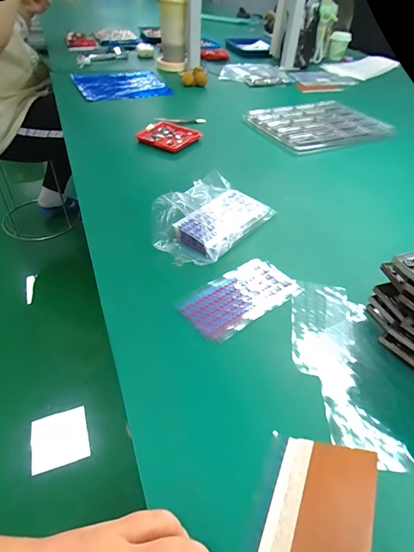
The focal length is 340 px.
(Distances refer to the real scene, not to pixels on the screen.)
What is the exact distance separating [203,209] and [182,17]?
2.644 ft

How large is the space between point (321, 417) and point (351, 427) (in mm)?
25

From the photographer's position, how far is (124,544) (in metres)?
0.19

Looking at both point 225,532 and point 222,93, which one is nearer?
point 225,532

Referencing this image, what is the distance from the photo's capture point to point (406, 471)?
0.27 meters

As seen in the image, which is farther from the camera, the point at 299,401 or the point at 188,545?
the point at 299,401

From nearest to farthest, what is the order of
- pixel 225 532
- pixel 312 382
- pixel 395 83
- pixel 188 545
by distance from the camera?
pixel 188 545
pixel 225 532
pixel 312 382
pixel 395 83

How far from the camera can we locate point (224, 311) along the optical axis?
37.3 centimetres

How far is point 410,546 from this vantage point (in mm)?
225

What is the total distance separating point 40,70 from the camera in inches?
43.86

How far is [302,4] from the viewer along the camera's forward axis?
998 mm

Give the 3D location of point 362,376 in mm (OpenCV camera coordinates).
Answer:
(149, 97, 329)

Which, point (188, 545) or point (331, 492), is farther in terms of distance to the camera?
point (331, 492)

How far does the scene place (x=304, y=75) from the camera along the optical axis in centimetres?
106.7

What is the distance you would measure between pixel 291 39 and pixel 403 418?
3.781ft

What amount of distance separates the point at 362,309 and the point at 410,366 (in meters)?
0.08

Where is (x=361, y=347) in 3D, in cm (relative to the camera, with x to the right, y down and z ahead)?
(15.8, 7.3, 35.1)

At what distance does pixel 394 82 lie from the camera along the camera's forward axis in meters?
0.97

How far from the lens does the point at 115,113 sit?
869mm

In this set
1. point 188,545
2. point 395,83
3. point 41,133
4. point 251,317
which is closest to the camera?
point 188,545

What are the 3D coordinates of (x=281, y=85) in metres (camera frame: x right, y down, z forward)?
(0.217, -0.553, 0.994)

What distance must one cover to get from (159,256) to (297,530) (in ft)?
0.99

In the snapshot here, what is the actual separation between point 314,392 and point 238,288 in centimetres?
14.2
